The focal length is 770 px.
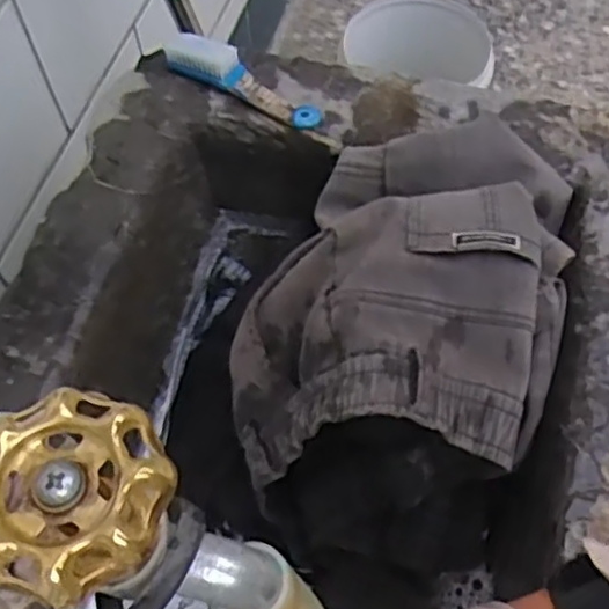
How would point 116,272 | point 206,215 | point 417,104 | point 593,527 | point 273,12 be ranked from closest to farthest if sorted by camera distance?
point 593,527
point 116,272
point 417,104
point 206,215
point 273,12

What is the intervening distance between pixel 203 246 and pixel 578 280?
348mm

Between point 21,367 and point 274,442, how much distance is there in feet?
0.609

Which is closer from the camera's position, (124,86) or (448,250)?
(448,250)

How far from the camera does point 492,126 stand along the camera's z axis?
0.620 meters

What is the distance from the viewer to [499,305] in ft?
1.684

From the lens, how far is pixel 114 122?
65.4 centimetres

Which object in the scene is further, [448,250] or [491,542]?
[491,542]

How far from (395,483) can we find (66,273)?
288mm

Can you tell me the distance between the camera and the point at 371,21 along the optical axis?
128.1 cm

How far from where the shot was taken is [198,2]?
1374 mm

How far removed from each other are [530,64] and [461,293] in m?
1.253

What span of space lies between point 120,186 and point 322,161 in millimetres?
175

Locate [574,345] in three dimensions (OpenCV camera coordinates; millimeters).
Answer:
(200, 30, 566)

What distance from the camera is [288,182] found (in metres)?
0.708

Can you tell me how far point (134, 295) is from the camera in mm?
623

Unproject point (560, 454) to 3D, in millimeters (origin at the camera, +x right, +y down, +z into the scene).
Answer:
(175, 102, 521)

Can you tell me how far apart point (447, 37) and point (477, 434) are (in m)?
1.031

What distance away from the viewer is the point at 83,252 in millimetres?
589

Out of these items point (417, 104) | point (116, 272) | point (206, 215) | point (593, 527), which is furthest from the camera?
point (206, 215)

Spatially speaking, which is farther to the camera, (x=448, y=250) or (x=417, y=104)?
(x=417, y=104)

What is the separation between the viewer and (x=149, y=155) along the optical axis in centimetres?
64.4

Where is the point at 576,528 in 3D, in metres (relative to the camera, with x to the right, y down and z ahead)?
(0.175, 0.145, 0.493)
